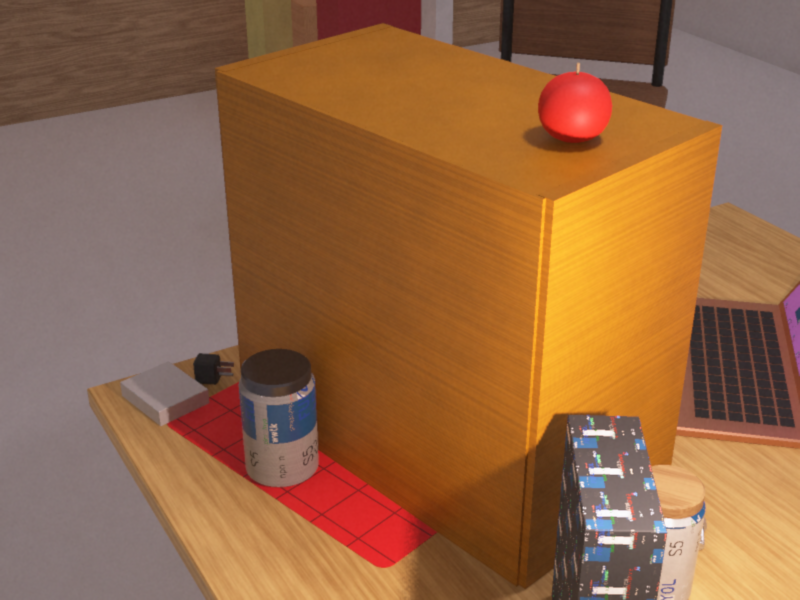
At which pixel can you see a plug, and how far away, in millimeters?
(210, 368), 1354 millimeters

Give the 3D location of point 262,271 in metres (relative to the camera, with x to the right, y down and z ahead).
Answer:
(-0.149, -0.031, 1.212)

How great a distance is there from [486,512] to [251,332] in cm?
36.7

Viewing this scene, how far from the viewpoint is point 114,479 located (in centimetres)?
216.2

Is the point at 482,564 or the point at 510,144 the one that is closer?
the point at 510,144

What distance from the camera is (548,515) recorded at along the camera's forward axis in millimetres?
1046

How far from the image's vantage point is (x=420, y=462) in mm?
1117

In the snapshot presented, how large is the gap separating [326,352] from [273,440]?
106 mm

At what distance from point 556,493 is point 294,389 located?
28.6 cm

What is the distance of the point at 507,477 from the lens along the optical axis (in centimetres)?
102.3

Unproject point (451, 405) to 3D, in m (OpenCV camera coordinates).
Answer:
(0.048, 0.099, 1.047)

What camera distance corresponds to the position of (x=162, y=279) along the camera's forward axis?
9.382 ft

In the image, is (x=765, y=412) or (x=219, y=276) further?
(x=219, y=276)

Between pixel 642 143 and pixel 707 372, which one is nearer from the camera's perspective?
pixel 642 143

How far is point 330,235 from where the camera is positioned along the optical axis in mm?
1095

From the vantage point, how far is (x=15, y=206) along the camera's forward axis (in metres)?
3.242

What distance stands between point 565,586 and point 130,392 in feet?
1.994

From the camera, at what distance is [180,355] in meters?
2.547
